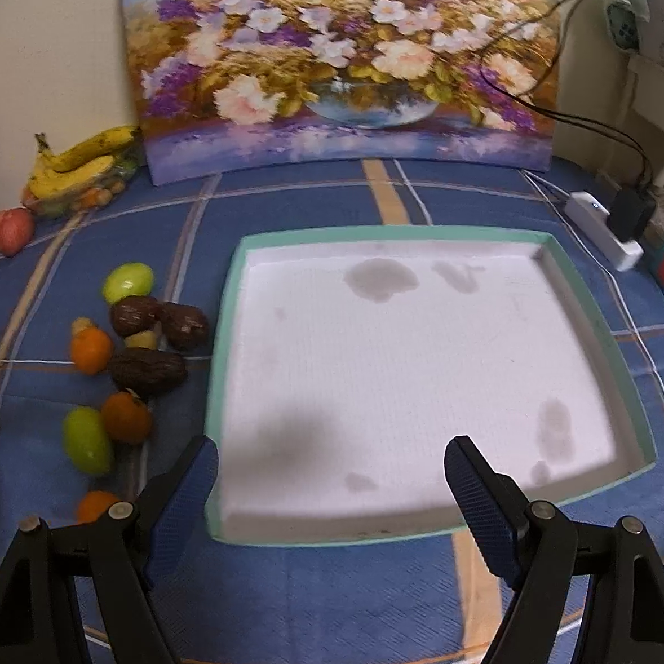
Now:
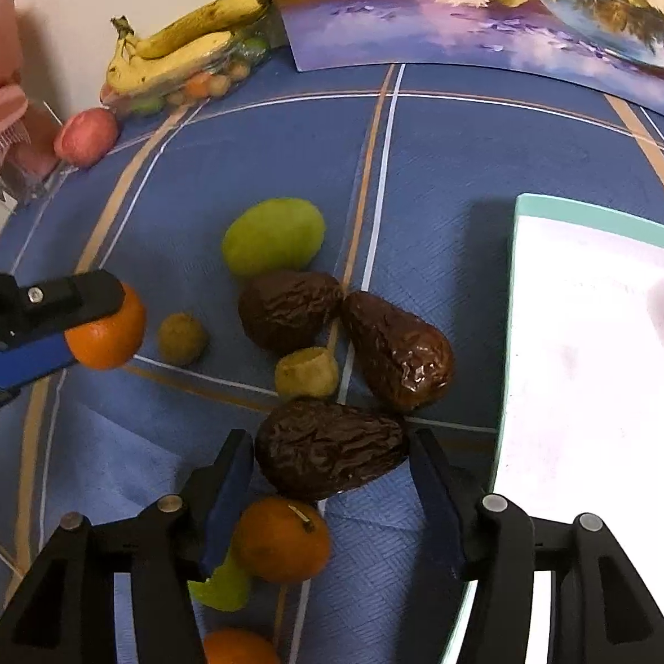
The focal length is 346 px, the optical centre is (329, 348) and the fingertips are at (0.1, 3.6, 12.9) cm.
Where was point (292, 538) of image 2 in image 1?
[128, 407]
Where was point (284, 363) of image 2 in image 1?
[128, 337]
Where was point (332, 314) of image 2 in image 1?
[156, 315]
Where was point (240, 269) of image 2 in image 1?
[110, 300]
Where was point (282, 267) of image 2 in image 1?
[130, 297]
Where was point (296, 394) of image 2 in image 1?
[132, 347]
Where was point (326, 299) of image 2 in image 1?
[150, 307]
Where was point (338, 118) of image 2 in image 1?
[171, 217]
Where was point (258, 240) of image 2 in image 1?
[118, 285]
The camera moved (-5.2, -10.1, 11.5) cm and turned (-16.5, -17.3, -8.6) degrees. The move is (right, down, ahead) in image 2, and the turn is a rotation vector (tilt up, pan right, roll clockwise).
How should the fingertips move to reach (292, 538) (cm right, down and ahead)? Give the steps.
Match in image 1: (128, 407)
Lens distortion: large, but it mostly cancels out here
With the camera's turn undone = (128, 407) rotated by (16.5, 17.3, 8.6) degrees = (251, 285)
Disparity in y = 285 - 538 = -253 px
Pixels from centre = 285 - 348 = -63 px
Depth = (focal length · move down - pixels from centre · move ahead) / disparity = (346 · (-10.1) - (-63) · 11.5) / (-253) = (-3494.6 - (-724.5)) / (-253) = -2770.1 / (-253) = 10.9 cm
Right of the camera ≈ -1.3 cm
Down from the camera ≈ 6.7 cm
From the fingertips = (right, down, depth) - fingertips = (-1.3, 6.7, 10.9) - (0.1, 3.6, 12.9) = (-1.4, 3.1, -2.0) cm
Between the fingers? no
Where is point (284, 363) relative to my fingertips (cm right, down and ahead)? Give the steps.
Match in image 1: (128, 337)
Lens distortion: large, but it mostly cancels out here
With the camera's turn undone = (128, 337) rotated by (16.5, 17.3, 8.6) degrees = (253, 219)
Disparity in y = 219 - 363 = -144 px
Pixels from centre = 219 - 348 = -129 px
Depth = (focal length · move down - pixels from centre · move ahead) / disparity = (346 · (-10.1) - (-129) · 11.5) / (-144) = (-3494.6 - (-1483.5)) / (-144) = -2011.1 / (-144) = 14.0 cm
Right of the camera = (x - centre x) · depth / focal length = (284 - 329) · 14.0 / 346 = -1.8 cm
Down from the camera = (y - centre y) · depth / focal length = (363 - 348) · 14.0 / 346 = 0.6 cm
From the fingertips = (right, down, depth) - fingertips = (-1.8, 0.6, 14.0) - (0.1, 3.6, 12.9) = (-1.9, -3.0, 1.1) cm
Between the fingers? no
